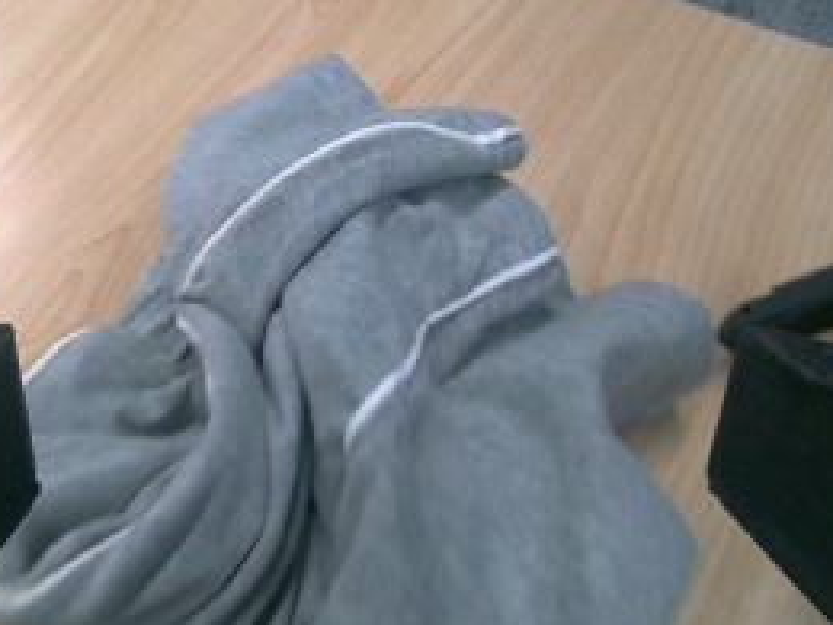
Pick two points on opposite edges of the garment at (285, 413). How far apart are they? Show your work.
Actual size ≈ 16.0 cm
Edge pixels: (49, 354), (673, 511)
Size in the image = √((673 - 49)² + (511 - 354)²) = 643 px
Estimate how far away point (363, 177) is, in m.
0.182
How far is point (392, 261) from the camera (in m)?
0.178
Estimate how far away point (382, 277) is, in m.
0.174
